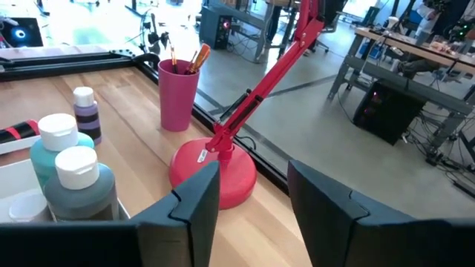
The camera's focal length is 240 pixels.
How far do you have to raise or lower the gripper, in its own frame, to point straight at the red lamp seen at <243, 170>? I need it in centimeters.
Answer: down by 14.9
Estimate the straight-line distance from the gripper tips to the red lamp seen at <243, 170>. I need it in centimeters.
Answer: 30.3
